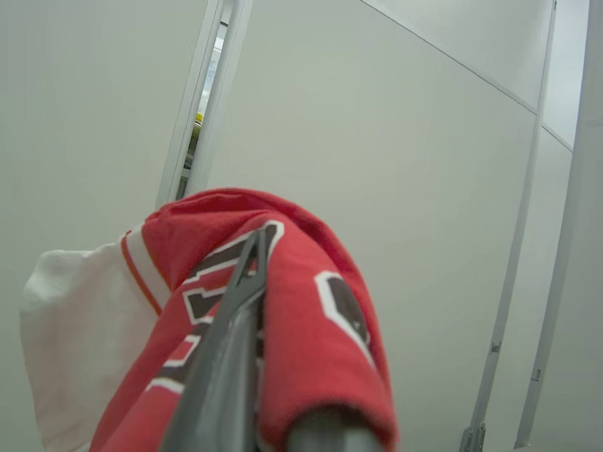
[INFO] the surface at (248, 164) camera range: 578 mm
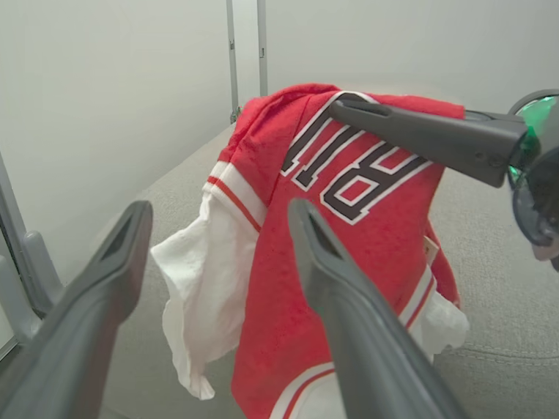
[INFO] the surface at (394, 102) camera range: 176 mm
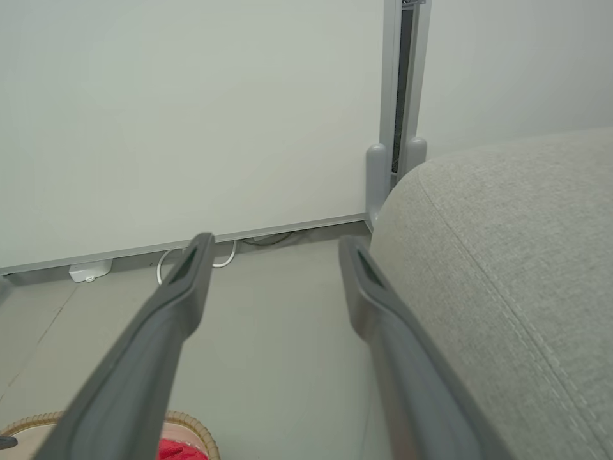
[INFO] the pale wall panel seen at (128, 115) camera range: 530 mm
